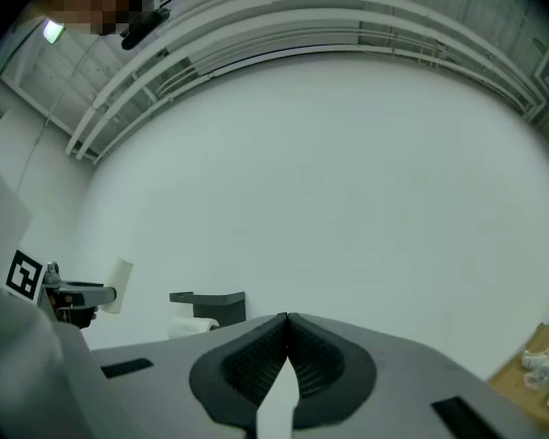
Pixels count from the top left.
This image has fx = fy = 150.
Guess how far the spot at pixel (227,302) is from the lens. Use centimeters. 28.9 cm
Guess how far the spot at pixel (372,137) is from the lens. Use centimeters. 44.7 cm
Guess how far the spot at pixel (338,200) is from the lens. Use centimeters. 39.3 cm
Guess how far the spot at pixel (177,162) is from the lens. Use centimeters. 65.0 cm
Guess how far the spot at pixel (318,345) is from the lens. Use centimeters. 6.3 cm
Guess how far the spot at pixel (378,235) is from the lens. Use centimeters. 33.5 cm
